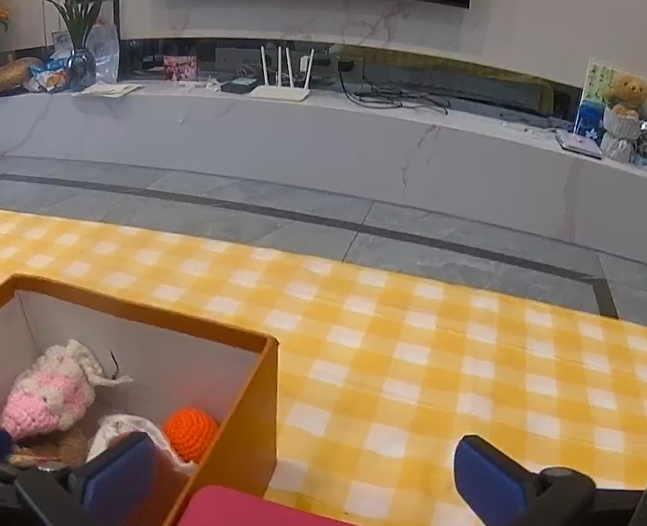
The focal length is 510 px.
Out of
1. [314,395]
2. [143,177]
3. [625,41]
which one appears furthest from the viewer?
[143,177]

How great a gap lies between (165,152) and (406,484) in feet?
5.869

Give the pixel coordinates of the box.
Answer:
(149,305)

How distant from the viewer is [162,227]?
1533 millimetres

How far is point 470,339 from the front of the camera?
0.478 metres

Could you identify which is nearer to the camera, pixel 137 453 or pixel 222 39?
pixel 137 453

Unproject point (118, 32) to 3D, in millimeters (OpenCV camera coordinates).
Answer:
(-869, -1021, 1962)

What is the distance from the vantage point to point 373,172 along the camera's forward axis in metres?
1.715

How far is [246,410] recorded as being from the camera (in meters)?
0.249

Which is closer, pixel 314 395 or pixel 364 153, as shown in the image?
pixel 314 395

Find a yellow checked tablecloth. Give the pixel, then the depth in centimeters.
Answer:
(453,350), 46.2 centimeters

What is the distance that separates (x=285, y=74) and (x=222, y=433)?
177.7 centimetres

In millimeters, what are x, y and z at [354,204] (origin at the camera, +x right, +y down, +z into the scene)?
(102, -197, 1721)

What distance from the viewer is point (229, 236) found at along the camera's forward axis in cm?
148.6

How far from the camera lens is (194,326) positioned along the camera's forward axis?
300mm

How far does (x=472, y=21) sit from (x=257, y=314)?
1.541 meters

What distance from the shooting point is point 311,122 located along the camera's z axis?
1.693 metres

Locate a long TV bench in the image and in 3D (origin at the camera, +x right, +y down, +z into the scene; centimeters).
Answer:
[315, 142], at (-2.5, -40.8, 172.4)

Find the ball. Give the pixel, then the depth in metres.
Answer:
[191, 426], 0.303 metres

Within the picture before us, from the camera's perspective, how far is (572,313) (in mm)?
529

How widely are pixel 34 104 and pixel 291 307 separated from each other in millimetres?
2054
